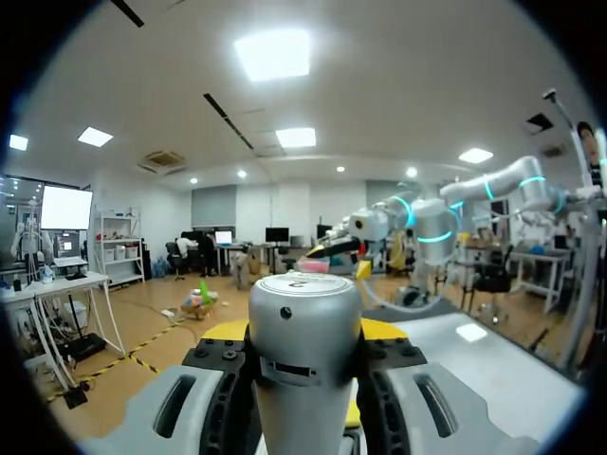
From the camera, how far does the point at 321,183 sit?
489.6 cm

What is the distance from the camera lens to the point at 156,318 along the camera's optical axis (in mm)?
1859

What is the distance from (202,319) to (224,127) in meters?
2.69

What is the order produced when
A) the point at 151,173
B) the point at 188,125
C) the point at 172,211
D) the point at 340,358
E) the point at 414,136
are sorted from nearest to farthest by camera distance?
1. the point at 340,358
2. the point at 188,125
3. the point at 414,136
4. the point at 151,173
5. the point at 172,211

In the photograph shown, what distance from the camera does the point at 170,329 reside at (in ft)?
5.57

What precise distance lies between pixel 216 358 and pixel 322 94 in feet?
8.33

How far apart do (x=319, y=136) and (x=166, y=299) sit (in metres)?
3.72

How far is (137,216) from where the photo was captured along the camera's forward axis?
132.84 inches

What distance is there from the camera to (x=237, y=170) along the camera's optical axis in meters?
4.18

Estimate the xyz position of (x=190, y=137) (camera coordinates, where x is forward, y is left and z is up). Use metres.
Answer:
(2.556, 1.899, 1.556)

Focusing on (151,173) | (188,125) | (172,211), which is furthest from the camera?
(172,211)

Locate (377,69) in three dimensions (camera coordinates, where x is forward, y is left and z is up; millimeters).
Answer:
(1427, -703, 1667)

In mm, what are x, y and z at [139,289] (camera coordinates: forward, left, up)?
(2771, 3265, -1069)

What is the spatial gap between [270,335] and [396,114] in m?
3.00

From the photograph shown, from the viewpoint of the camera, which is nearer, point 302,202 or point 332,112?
point 332,112

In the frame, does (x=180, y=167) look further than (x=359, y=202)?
No

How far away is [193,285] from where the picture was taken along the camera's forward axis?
11.686 ft

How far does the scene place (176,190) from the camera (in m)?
4.54

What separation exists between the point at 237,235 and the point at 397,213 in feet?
15.59

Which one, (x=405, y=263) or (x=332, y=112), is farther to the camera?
(x=405, y=263)

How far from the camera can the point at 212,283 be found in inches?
150.44

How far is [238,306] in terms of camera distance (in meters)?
2.68

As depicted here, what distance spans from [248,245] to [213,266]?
43.96 inches
